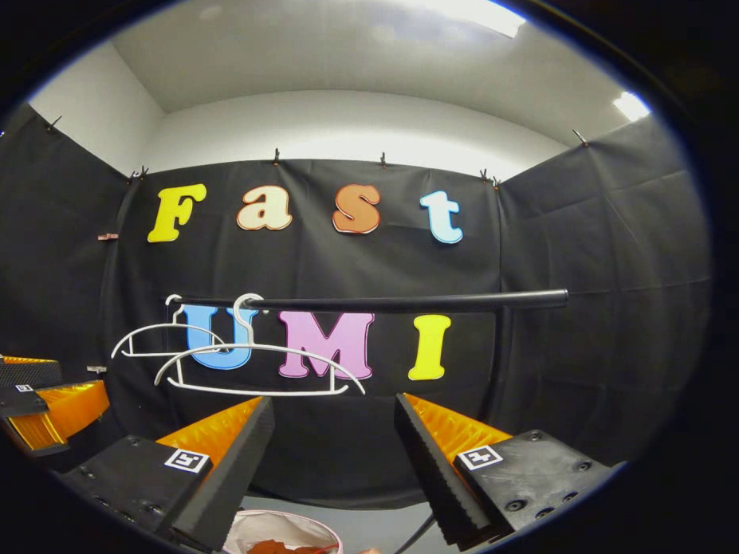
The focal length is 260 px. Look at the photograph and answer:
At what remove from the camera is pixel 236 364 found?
843 millimetres

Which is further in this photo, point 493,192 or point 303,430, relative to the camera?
point 493,192

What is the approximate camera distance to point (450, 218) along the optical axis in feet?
3.796

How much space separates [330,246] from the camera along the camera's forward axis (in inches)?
39.73

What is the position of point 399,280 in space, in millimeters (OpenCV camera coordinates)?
(124, 18, 1034)

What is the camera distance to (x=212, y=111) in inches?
41.26

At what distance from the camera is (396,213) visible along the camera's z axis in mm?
1101

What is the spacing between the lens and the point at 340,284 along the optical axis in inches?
38.80

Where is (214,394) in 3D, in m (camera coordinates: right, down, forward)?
(-0.612, 0.550, 0.787)

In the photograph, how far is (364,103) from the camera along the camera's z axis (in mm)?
1435

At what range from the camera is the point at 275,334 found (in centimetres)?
91.3

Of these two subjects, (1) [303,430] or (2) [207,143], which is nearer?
(1) [303,430]

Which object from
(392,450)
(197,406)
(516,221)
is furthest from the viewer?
(516,221)

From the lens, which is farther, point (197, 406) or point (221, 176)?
point (221, 176)

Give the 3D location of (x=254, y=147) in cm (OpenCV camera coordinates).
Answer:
(-59.9, -82.4, 112.8)

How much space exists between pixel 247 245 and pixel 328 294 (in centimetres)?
40.4

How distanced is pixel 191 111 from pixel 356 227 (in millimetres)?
1422

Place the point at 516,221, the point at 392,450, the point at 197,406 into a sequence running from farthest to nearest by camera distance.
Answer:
the point at 516,221
the point at 392,450
the point at 197,406

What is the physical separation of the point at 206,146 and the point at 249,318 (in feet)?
3.620

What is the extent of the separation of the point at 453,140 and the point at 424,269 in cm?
117.5

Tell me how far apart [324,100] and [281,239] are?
1316 mm

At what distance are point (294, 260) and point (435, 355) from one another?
73.2cm

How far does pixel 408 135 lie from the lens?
1.410 m
